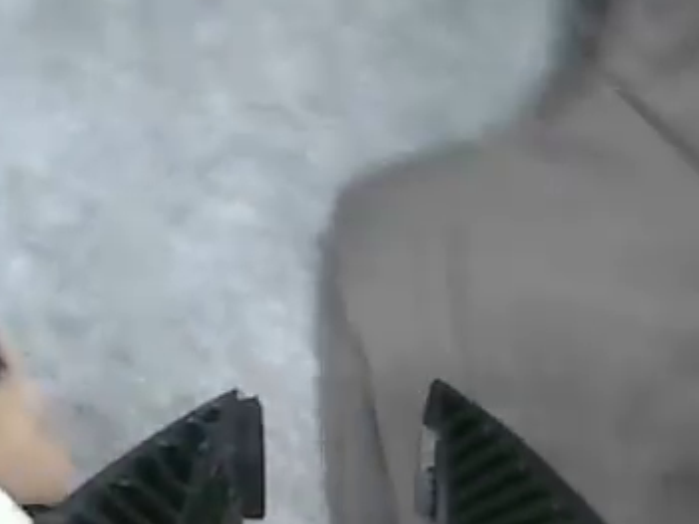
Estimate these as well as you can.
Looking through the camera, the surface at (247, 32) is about 14.1 cm away.
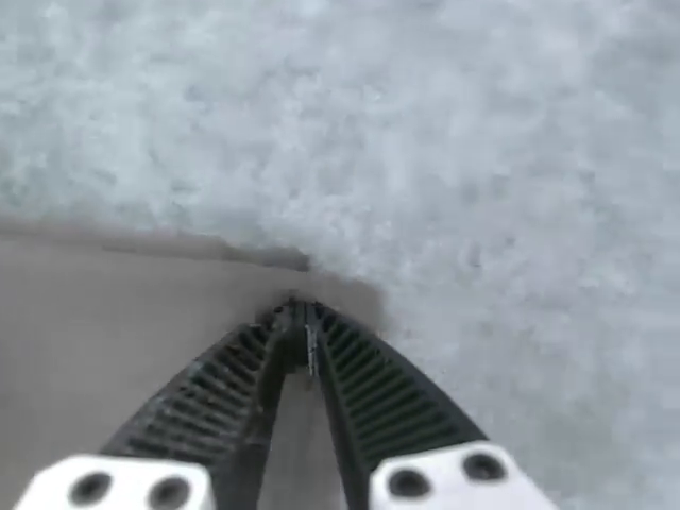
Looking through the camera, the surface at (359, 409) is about 9.3 cm away.
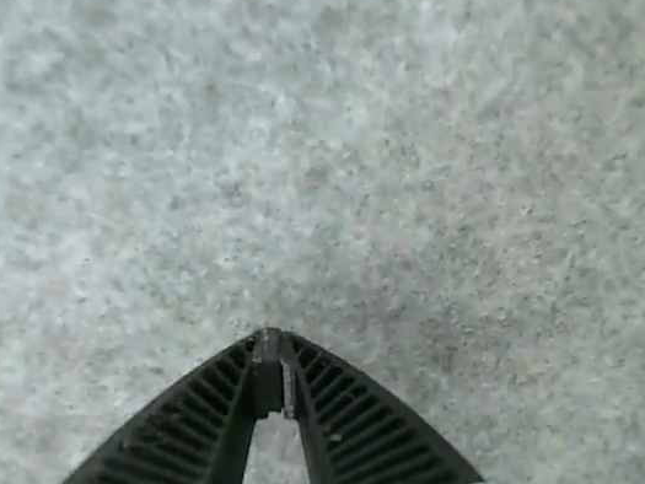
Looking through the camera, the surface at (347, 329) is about 12.3 cm away.
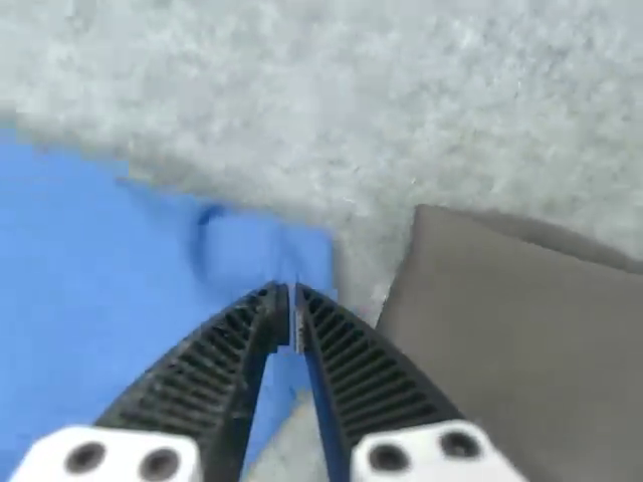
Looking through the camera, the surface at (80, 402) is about 17.5 cm away.
